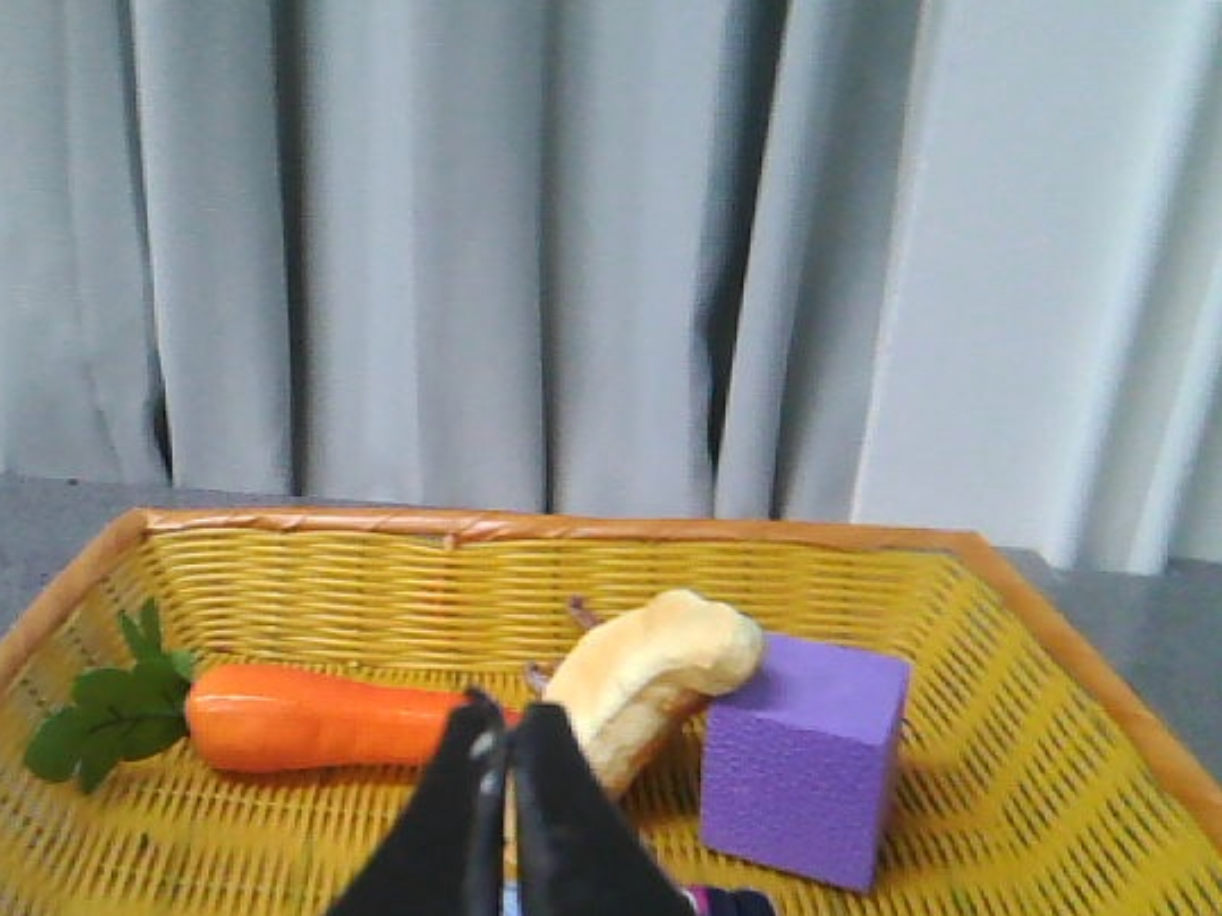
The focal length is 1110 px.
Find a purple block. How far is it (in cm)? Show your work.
Pixel: (799, 767)
Endpoints: (777, 867), (821, 644)
Size in the image = √((821 − 777)² + (867 − 644)²) = 227 px
Real size ≈ 8.1 cm
Depth = focal length × real size / size in the image = 1110 × 8.1 / 227 = 39.6 cm
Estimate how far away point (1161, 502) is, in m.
0.647
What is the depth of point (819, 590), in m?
0.504
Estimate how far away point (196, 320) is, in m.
0.660
